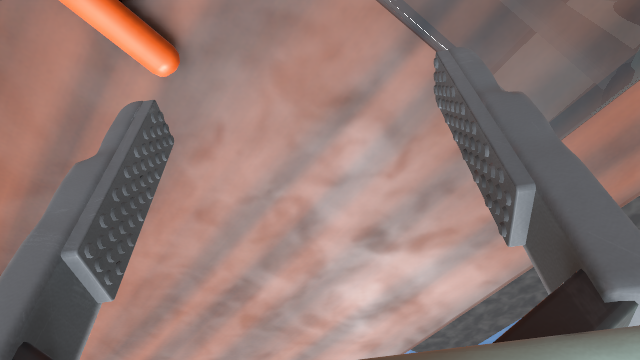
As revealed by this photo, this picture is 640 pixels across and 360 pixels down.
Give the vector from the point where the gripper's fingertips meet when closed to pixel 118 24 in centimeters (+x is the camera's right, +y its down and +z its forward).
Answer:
(-6.5, -3.2, 2.7)

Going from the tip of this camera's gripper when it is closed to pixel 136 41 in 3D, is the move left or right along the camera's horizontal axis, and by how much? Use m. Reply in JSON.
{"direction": "left", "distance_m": 0.061}

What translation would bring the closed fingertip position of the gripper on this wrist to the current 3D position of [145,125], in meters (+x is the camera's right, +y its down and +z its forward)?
(-0.041, 0.009, -0.011)

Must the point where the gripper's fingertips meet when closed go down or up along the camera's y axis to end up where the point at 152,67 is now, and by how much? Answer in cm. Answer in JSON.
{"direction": "up", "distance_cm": 1.9}

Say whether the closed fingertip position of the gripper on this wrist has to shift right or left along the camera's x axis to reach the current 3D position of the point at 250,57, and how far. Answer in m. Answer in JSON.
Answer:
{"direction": "left", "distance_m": 0.022}

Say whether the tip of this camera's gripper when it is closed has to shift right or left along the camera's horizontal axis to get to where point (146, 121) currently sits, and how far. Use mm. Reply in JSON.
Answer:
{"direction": "left", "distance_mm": 41}

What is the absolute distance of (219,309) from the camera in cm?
28.9

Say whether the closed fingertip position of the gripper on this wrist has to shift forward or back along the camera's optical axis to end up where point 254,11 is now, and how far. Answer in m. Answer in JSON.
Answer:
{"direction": "forward", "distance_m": 0.038}

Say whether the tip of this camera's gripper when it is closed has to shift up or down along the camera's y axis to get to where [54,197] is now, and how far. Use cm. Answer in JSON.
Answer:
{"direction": "down", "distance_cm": 2.8}

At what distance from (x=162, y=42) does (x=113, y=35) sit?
0.017 meters

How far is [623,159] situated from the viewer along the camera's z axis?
0.738 feet

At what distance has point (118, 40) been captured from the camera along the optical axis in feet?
0.535

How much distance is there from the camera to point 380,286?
28.1cm

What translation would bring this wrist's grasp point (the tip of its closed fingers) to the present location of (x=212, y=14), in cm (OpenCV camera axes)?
(-3.4, -3.9, 3.8)

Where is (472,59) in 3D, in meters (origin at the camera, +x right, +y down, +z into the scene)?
(0.040, -0.031, 0.116)

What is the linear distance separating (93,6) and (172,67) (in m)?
0.032

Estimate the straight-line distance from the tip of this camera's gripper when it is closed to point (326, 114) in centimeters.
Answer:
6.9

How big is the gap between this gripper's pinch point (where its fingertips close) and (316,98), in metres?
0.064

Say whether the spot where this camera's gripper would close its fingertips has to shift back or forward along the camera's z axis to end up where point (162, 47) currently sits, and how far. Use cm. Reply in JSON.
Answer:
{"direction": "forward", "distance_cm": 3.5}
